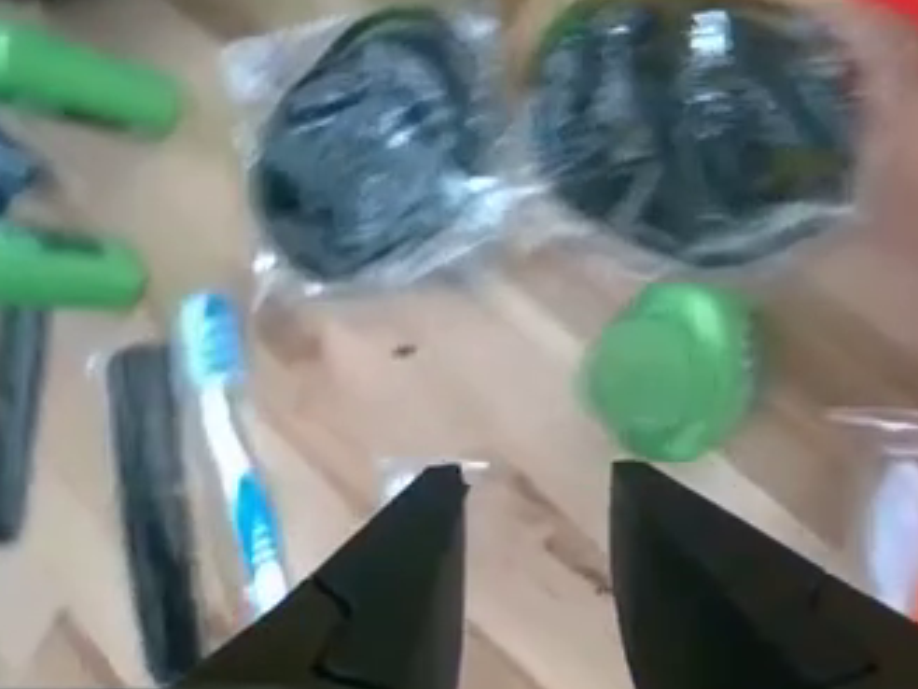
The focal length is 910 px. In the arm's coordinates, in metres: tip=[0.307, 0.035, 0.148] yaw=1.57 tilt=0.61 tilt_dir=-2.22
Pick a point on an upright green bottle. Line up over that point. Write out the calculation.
Upright green bottle: pixel (670, 368)
Where the gripper would land: (705, 438)
Offset right in the picture ≈ -0.004 m
Offset up in the picture ≈ 0.014 m
Picture right, in the arm's axes = (cos(yaw), sin(yaw)) = (cos(1.57), sin(1.57)) = (0.001, 1.000)
Picture up, in the arm's axes = (-sin(yaw), cos(yaw)) = (-1.000, 0.001)
Move = offset right × picture right + offset up × picture up = -0.004 × (0.001, 1.000) + 0.014 × (-1.000, 0.001) = (-0.014, -0.004) m
Goal = tip + move = (0.307, 0.035) + (-0.014, -0.004) = (0.293, 0.031) m
Distance to move = √((-0.014)² + (-0.004)²) = 0.015 m
Lined up before moving (within 0.02 m)? 0.015 < 0.02, so yes
